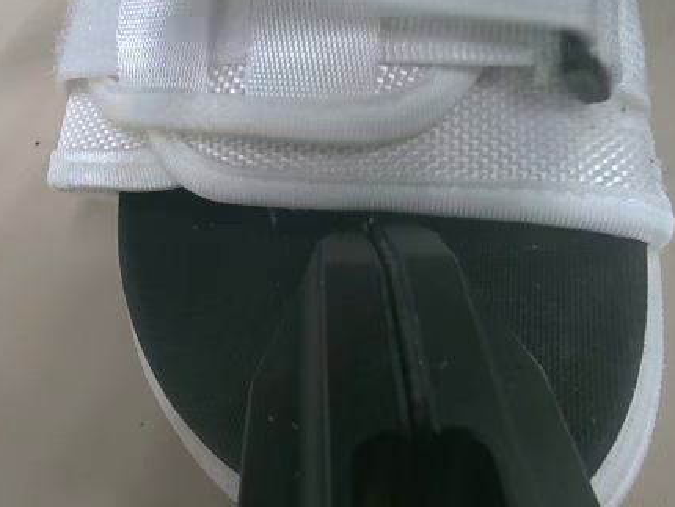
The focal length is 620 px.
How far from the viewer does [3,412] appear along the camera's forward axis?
0.525 feet

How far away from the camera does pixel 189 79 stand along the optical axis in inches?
3.94

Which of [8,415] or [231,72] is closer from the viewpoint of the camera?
[231,72]

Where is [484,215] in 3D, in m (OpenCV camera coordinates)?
(0.023, -0.006, 0.098)

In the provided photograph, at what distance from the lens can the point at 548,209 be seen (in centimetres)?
9.7

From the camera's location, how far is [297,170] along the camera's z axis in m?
0.10

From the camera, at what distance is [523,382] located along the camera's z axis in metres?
0.06

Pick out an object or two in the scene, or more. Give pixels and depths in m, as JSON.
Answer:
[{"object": "fastened white strap", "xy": [349, 138], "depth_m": 0.094}]

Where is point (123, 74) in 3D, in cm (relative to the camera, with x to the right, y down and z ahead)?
(-3.7, -3.1, 10.4)

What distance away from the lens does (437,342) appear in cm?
6.2

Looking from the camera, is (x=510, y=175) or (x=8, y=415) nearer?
(x=510, y=175)

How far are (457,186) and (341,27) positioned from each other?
32 millimetres

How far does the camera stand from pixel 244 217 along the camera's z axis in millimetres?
111

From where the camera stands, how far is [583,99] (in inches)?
3.73

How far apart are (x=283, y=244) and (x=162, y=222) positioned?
0.080 ft

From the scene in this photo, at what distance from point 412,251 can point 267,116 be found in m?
0.04

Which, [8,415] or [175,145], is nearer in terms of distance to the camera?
[175,145]
